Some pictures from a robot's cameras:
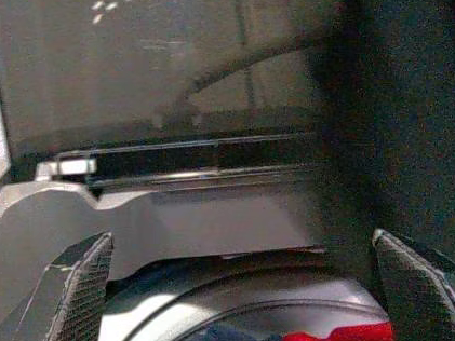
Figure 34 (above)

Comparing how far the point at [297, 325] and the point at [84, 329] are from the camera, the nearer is the point at [84, 329].
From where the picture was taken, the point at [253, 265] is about 46 cm away.
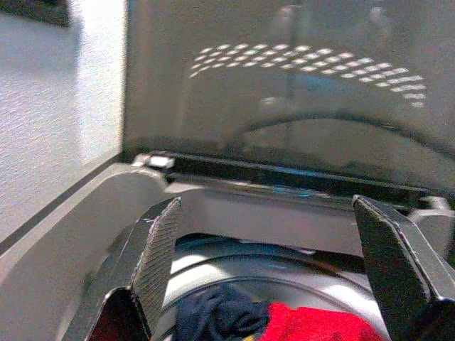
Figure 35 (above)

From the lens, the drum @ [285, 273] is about 45 cm away.
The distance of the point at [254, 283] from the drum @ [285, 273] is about 5 cm.
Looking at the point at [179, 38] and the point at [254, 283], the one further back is the point at [254, 283].
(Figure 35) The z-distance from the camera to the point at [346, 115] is 36 cm.
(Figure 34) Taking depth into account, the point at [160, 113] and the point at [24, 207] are 13 cm apart.
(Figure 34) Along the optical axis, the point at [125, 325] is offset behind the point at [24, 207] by 8 cm.
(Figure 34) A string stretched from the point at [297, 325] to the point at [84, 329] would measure 41 cm.
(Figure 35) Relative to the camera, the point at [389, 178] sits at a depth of 39 cm.
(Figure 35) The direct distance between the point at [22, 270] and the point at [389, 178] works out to 40 cm.
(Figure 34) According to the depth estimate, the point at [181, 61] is 35 cm from the camera.
